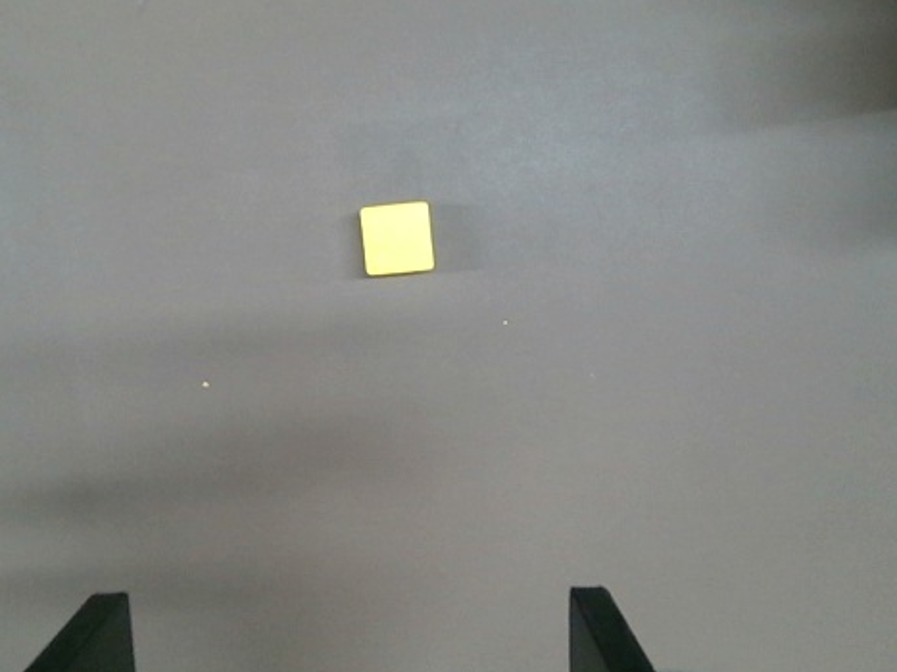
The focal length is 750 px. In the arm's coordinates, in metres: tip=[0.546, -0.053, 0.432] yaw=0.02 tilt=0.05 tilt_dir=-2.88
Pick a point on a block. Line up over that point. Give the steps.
Block: pixel (398, 242)
Spot straight below the gripper: (406, 339)
Gap right in the image ≈ -0.003 m
Gap up in the image ≈ 0.076 m
Image right, in the arm's axes = (cos(yaw), sin(yaw)) = (cos(0.02), sin(0.02)) = (1.000, 0.020)
Image up, in the arm's axes = (-sin(yaw), cos(yaw)) = (-0.020, 1.000)
Move = gap right × image right + gap up × image up = -0.003 × (1.000, 0.020) + 0.076 × (-0.020, 1.000) = (-0.005, 0.076) m
New position = tip + move = (0.546, -0.053) + (-0.005, 0.076) = (0.541, 0.023) m
Length of the move = √((-0.005)² + 0.076²) = 0.076 m
Lined up before moving (within 0.02 m)? 0.076 ≥ 0.02, so no
